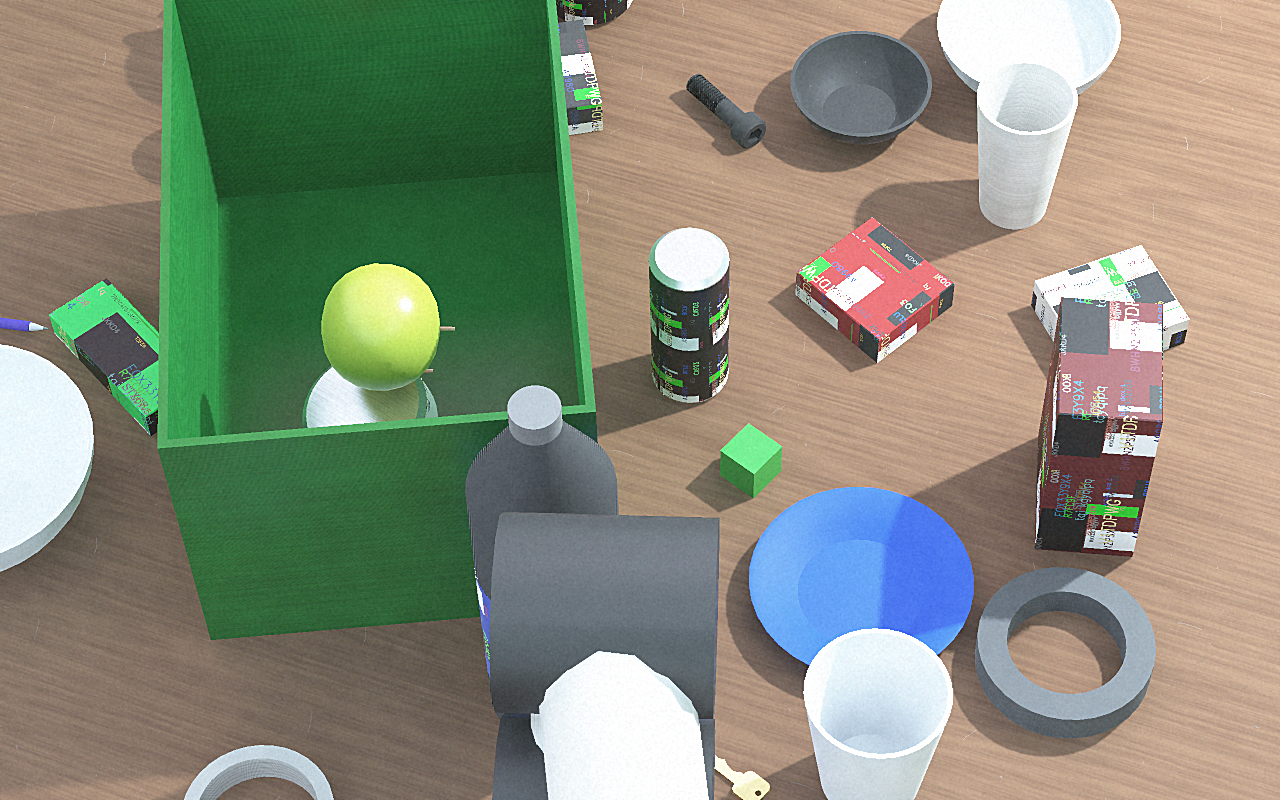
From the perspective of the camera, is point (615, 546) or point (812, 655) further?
point (812, 655)

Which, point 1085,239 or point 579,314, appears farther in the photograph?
point 1085,239

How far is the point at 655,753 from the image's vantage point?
4.738 feet

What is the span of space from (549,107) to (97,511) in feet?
1.41

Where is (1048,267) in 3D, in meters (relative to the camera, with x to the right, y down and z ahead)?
(0.291, -0.094, 2.013)

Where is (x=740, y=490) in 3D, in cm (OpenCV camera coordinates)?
(6.8, 6.1, 190.7)

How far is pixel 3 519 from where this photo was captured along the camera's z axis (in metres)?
1.90

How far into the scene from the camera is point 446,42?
195.1cm

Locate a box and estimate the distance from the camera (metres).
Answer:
(114, 348), 1.957 metres

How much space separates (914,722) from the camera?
69.23 inches

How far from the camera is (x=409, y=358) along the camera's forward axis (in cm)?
179.1

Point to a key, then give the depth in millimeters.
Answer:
(743, 782), 1774 millimeters

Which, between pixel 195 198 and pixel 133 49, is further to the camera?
pixel 133 49

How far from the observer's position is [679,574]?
4.802 feet

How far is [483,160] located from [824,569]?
417 mm

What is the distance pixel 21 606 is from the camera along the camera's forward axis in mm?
1864

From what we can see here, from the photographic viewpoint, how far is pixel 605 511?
5.304 ft

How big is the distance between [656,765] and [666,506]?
0.47 meters

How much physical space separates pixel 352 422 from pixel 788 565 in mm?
301
